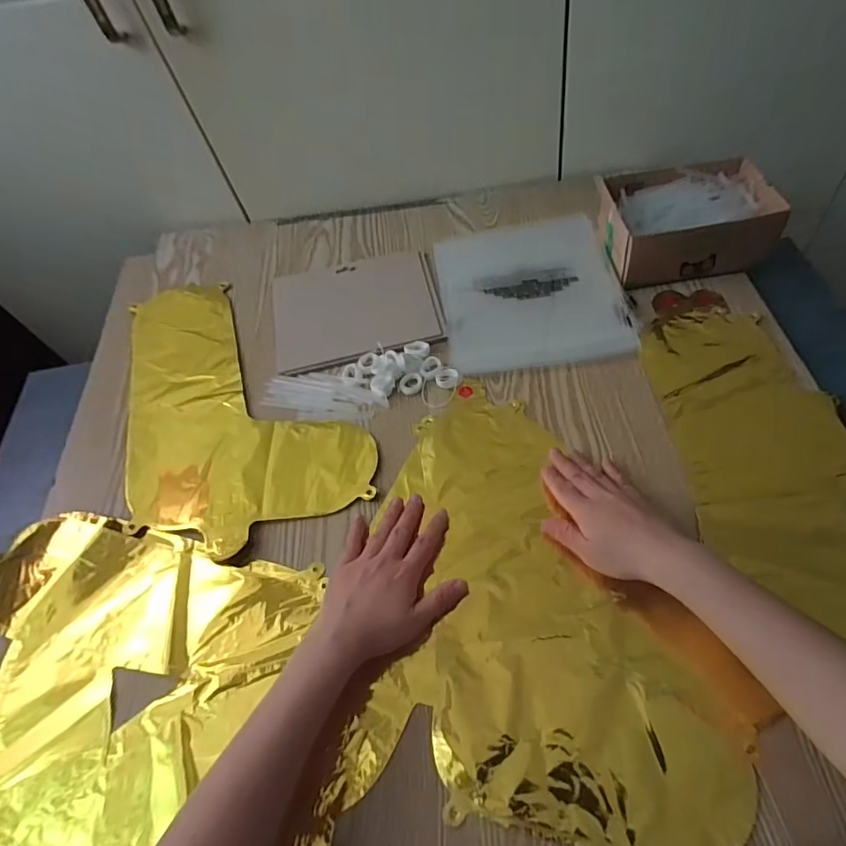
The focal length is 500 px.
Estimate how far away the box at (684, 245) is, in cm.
60.4
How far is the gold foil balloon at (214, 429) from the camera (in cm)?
55.9
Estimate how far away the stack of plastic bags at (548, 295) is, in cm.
60.9
